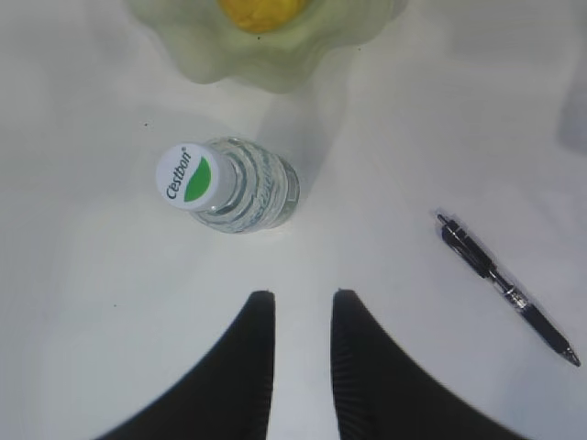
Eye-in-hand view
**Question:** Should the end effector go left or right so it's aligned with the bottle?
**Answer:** left

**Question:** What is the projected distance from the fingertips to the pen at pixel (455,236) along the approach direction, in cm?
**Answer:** 21.6

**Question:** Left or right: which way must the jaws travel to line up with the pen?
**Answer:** right

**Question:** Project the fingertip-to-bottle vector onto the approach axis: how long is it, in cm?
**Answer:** 11.0

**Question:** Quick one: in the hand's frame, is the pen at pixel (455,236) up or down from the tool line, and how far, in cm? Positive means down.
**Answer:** 7.4

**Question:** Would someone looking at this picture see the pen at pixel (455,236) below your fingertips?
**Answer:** no

